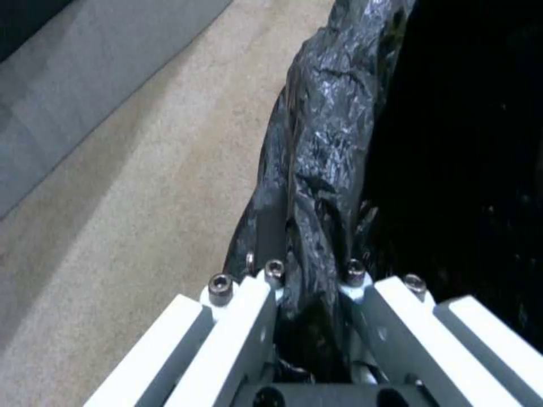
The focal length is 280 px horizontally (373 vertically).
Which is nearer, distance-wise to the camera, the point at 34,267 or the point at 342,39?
the point at 342,39

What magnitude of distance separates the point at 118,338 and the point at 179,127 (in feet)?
1.02

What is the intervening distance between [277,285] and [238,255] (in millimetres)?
35

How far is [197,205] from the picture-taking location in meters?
0.48

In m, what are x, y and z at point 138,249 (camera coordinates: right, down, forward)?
(-0.216, 0.055, 0.442)

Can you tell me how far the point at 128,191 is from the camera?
48.4 cm

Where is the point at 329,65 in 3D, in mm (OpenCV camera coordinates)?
(25, -44, 118)

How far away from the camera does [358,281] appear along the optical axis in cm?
9.8

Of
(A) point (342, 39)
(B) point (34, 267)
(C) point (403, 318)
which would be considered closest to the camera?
(C) point (403, 318)

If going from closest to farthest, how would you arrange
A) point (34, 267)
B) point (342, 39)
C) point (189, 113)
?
1. point (342, 39)
2. point (34, 267)
3. point (189, 113)

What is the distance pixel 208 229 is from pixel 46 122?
0.957ft

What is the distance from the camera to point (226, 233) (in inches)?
18.34

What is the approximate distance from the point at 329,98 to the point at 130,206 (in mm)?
451

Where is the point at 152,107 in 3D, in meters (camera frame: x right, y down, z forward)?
(-0.249, -0.151, 0.570)

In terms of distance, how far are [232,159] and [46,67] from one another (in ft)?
1.00

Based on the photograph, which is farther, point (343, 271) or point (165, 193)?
point (165, 193)

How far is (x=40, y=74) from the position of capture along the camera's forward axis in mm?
407

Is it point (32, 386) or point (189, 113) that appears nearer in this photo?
point (32, 386)

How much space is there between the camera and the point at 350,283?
9.9cm

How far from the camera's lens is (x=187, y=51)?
65.1 cm

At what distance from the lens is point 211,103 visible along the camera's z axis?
589 mm

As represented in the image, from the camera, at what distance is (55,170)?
485mm

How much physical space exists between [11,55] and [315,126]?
468mm
